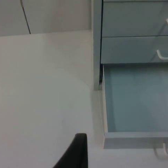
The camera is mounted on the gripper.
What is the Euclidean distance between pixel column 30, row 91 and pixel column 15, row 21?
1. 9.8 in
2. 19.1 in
1.
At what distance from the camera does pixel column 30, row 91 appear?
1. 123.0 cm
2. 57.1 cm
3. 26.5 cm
2.
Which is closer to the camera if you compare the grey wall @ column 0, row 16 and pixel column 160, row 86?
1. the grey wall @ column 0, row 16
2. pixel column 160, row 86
2.
